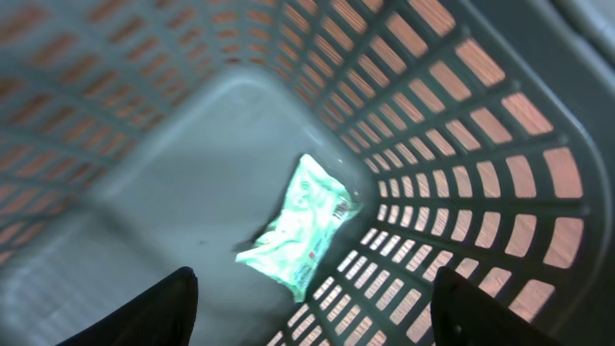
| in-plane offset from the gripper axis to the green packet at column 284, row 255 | Move the gripper 1 inch to the left and 5 inches down. |
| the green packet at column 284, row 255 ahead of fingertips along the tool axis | 7 inches. |
